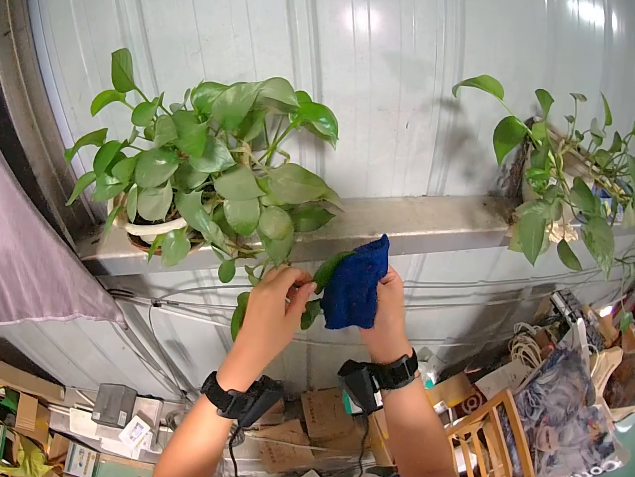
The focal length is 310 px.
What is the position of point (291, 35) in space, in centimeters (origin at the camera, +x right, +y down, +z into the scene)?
(-2.4, -27.1, 34.2)

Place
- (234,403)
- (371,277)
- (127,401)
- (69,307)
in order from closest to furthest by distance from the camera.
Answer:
1. (234,403)
2. (371,277)
3. (69,307)
4. (127,401)

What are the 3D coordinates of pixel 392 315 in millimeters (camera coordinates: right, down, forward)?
(88, 87, 338)

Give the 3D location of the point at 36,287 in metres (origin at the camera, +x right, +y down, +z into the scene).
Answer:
(-0.541, 0.087, 0.399)

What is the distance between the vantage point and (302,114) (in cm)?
29.3

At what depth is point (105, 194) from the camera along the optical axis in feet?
0.874

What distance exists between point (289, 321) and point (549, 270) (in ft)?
3.067

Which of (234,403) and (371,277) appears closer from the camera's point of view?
(234,403)

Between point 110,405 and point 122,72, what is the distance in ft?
3.977

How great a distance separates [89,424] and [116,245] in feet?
3.525

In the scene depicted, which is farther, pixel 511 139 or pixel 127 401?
pixel 127 401

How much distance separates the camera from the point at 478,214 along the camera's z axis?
485 millimetres

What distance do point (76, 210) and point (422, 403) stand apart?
2.152ft

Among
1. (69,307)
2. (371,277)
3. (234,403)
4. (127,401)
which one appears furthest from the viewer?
(127,401)

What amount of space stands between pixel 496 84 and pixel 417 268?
1.461ft

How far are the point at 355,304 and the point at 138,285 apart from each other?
487mm

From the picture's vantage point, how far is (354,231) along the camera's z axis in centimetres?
44.1

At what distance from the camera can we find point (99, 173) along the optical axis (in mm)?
237

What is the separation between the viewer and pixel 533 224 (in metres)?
0.303

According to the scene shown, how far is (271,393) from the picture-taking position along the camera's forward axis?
335 millimetres

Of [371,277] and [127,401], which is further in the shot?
[127,401]

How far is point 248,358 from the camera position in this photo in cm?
29.6

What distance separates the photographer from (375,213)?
0.473m
